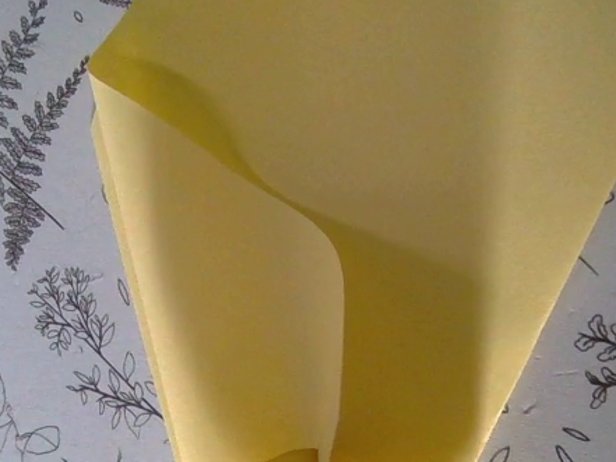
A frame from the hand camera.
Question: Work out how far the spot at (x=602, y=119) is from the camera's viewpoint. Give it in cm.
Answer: 8.5

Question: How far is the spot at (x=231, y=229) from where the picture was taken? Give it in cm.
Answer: 10.3

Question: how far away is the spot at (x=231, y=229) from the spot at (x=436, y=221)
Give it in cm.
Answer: 3.8

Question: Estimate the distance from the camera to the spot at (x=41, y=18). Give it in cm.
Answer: 12.7

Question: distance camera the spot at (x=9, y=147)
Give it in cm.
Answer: 12.6

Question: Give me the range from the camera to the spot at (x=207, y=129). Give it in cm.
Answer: 10.6

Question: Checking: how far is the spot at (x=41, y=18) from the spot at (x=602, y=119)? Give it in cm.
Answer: 11.8

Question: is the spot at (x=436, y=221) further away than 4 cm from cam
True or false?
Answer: true

